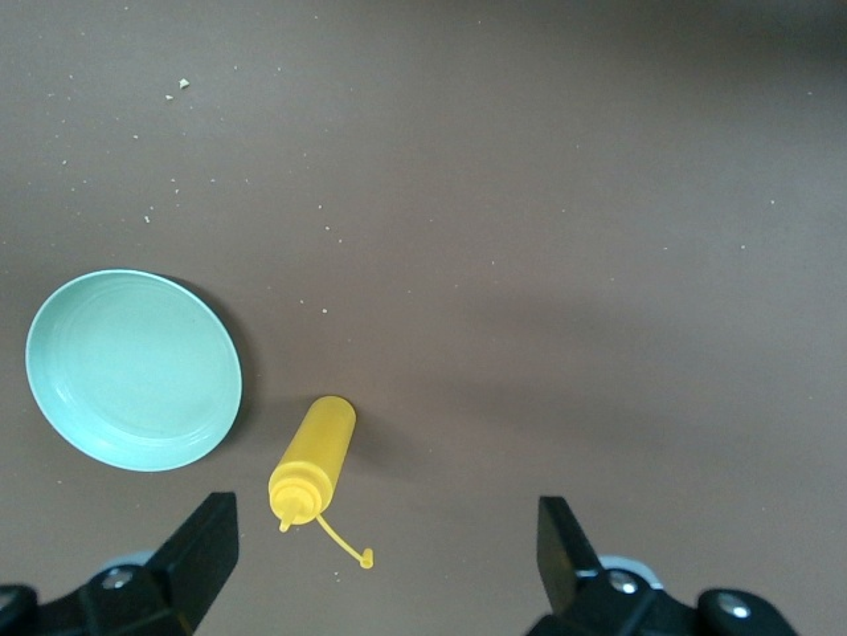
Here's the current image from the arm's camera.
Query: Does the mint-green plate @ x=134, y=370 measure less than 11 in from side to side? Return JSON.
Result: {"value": true}
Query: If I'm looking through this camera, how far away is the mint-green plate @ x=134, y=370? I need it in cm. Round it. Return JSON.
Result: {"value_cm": 49}
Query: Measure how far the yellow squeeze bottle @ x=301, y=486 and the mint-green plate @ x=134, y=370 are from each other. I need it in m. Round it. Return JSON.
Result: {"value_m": 0.25}
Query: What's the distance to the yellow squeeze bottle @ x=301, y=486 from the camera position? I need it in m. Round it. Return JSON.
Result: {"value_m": 0.35}
